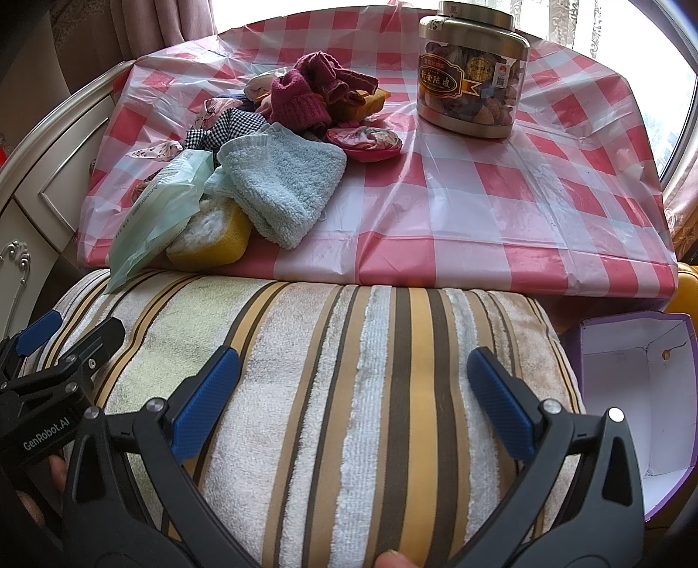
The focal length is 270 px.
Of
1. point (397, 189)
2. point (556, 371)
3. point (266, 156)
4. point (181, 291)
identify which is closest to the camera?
point (556, 371)

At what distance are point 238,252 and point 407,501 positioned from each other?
16.9cm

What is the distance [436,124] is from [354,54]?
14.05 inches

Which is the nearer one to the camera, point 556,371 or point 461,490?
point 461,490

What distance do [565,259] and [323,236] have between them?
194 mm

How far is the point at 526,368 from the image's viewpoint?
97 mm

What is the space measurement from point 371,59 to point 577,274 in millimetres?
567

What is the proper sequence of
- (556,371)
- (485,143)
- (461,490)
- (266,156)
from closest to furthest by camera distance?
(461,490)
(556,371)
(266,156)
(485,143)

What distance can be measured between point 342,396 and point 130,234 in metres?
0.173

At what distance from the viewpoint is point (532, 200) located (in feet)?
0.668

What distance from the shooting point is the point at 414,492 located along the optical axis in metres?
0.064

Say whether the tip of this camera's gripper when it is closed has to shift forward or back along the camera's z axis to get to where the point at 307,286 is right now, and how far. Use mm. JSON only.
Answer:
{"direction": "forward", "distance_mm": 26}

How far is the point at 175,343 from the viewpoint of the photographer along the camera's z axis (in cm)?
11.0

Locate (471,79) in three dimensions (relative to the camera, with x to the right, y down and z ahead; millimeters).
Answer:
(123, -201, 205)

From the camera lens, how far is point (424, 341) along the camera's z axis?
11.1 centimetres

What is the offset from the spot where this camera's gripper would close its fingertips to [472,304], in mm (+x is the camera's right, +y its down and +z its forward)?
(63, -20, 5)

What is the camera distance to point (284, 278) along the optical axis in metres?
0.177

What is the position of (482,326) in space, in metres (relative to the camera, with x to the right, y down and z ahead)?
(0.063, 0.026, 0.118)

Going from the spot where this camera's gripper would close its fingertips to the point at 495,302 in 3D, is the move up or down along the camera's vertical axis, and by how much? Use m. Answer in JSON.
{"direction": "up", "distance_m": 0.020}

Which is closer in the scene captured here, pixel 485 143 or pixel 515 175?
pixel 515 175

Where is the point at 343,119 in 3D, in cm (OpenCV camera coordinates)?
(-1.0, -16.9, 26.3)

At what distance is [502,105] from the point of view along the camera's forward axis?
22.6 cm

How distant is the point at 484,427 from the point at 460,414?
0.47 inches

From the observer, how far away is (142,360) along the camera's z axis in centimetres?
10.1

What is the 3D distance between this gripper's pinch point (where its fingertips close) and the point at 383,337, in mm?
22

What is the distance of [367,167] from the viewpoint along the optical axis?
235 millimetres

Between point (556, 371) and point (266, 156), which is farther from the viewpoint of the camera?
point (266, 156)
